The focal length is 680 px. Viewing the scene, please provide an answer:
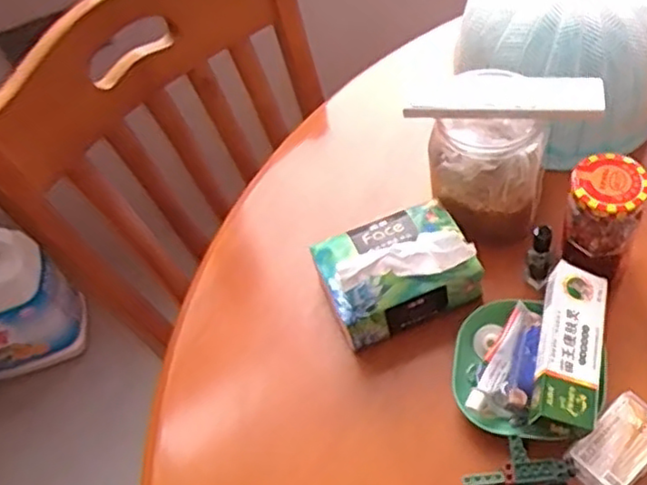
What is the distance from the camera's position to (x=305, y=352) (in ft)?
2.11

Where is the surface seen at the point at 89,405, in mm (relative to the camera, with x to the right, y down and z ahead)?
(-501, 364, 1610)

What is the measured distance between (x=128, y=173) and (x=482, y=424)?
53.0cm

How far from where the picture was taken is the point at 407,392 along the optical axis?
1.933ft

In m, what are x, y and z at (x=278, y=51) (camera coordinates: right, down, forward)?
(-0.051, -0.244, 0.911)

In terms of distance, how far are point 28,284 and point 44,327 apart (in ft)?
0.39

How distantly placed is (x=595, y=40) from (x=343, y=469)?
1.542ft

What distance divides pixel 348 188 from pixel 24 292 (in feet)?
2.86

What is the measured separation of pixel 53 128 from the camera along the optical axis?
2.457 ft

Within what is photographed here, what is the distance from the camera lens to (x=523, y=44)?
0.66 m

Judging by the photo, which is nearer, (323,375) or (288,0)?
(323,375)

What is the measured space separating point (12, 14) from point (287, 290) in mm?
1312

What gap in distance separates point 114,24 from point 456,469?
0.57m

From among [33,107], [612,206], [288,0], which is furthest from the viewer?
[288,0]

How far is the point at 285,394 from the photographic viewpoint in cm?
62.4

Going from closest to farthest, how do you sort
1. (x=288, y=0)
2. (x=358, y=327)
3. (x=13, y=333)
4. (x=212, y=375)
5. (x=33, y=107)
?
(x=358, y=327)
(x=212, y=375)
(x=33, y=107)
(x=288, y=0)
(x=13, y=333)

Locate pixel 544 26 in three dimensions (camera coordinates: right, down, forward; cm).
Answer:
(21.9, -21.2, 65.1)

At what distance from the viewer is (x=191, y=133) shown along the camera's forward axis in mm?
909

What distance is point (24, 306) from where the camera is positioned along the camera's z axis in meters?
1.39

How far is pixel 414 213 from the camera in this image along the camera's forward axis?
640 mm

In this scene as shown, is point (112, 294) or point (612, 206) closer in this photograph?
point (612, 206)

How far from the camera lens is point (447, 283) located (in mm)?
595

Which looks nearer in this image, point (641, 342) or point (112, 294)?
point (641, 342)
